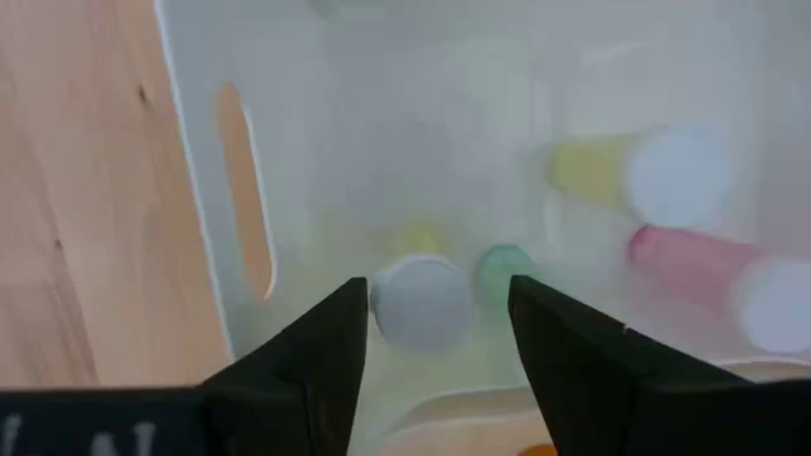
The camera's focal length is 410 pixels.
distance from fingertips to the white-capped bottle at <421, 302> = 0.9cm.
